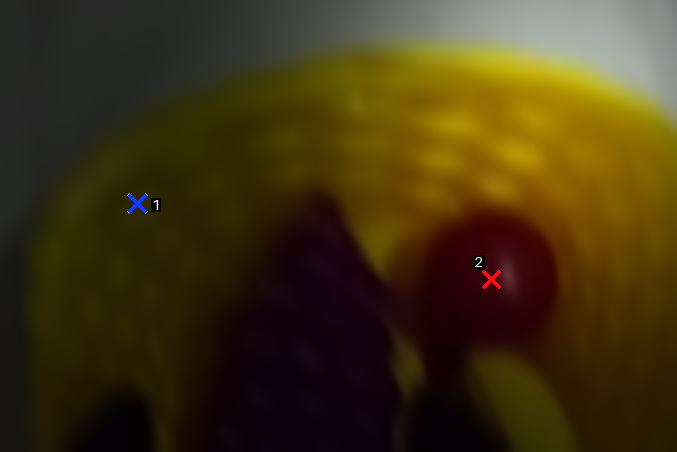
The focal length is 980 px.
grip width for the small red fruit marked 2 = 5.0 cm.
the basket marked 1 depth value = 26.9 cm.
